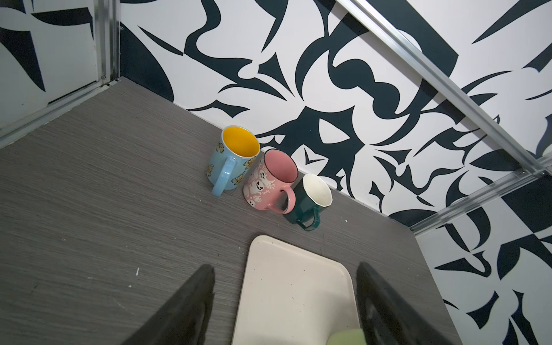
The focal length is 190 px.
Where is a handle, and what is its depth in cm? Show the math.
Location: (231, 162)
Endpoints: (215, 195), (233, 157)
Span in the image = √((233 − 215)² + (195 − 157)²) = 42 px
True span ≈ 7.8 cm
Depth = focal length × true span ÷ span in the image = 190 × 7.8 ÷ 42 = 35.3 cm
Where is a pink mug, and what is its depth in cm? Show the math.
Location: (273, 177)
Endpoints: (249, 176), (292, 184)
Span in the image = √((292 − 249)² + (184 − 176)²) = 44 px
True span ≈ 9.7 cm
Depth = focal length × true span ÷ span in the image = 190 × 9.7 ÷ 44 = 41.9 cm
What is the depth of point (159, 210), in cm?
34.5
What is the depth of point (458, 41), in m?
0.428
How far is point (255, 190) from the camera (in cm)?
42.2
